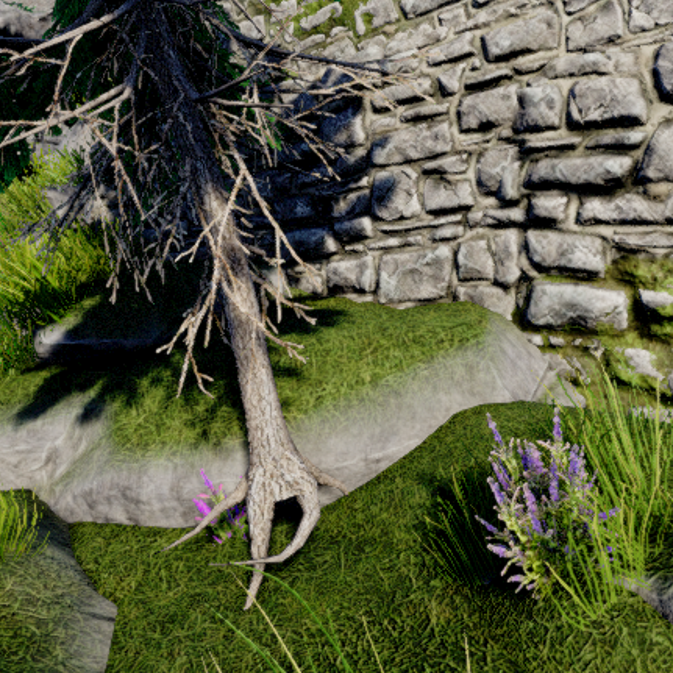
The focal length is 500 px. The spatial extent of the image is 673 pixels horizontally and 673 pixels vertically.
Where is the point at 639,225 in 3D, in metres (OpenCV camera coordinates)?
(2.79, -1.03, 4.41)

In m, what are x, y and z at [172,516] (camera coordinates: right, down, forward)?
(-1.30, 1.41, 4.23)

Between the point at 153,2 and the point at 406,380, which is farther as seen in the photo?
the point at 406,380

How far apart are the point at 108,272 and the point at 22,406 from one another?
2.09m

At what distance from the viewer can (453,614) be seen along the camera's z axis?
107 inches

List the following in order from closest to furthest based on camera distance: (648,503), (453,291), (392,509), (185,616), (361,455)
(648,503) → (185,616) → (392,509) → (361,455) → (453,291)

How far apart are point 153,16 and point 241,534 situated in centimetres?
369

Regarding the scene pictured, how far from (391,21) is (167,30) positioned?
364cm

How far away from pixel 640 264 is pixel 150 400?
4.69m

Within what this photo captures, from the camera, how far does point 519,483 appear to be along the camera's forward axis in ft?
8.43

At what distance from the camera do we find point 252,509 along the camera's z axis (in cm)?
343

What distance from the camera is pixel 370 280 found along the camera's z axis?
595 centimetres

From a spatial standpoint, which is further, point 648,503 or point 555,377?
point 555,377

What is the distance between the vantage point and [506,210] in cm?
506

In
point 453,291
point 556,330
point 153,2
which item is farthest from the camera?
point 453,291

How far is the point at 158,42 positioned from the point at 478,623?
3762mm

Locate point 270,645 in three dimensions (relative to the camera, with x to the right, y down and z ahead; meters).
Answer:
(-0.35, 1.64, 2.90)

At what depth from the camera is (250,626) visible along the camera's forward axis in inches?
121

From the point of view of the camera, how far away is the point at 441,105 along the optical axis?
5.22 meters

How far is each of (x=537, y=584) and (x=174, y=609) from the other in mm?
2259

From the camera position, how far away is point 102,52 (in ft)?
12.6

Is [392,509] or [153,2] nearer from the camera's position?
[153,2]

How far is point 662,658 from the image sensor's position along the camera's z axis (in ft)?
6.64
